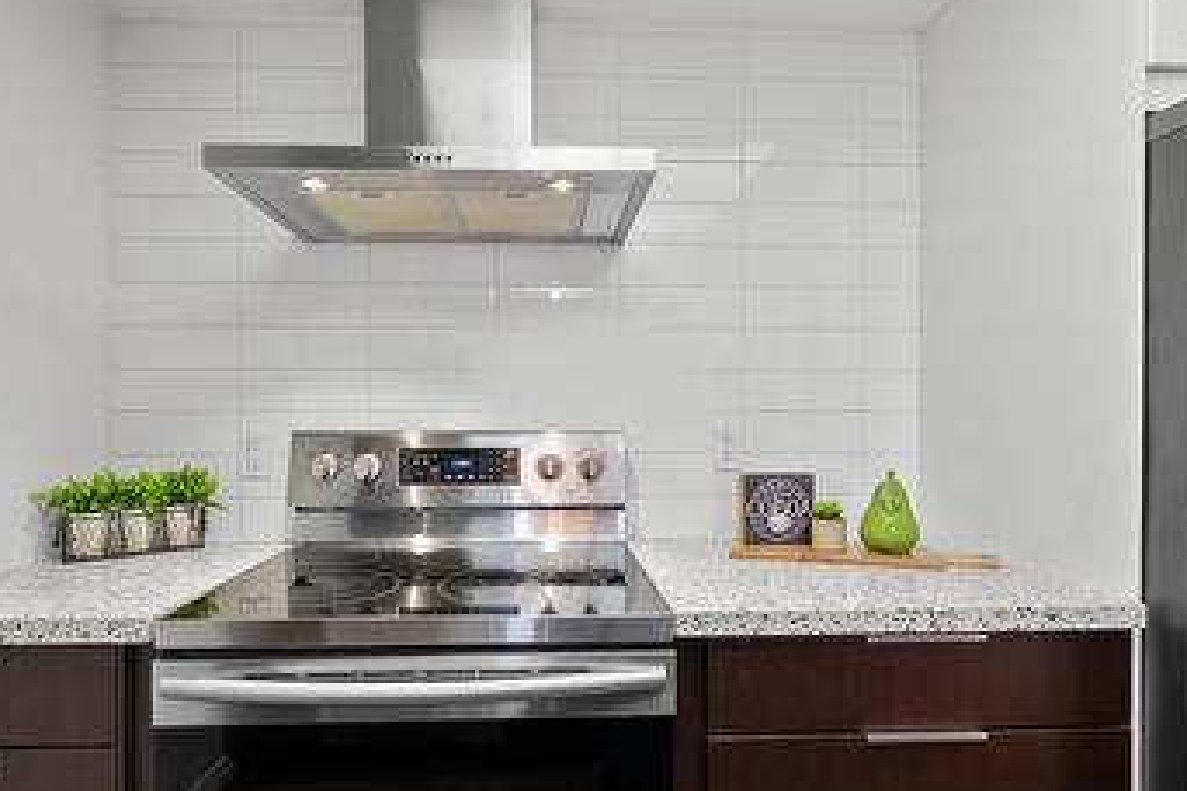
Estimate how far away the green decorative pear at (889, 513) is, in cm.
197.7
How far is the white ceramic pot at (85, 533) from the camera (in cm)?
191.8
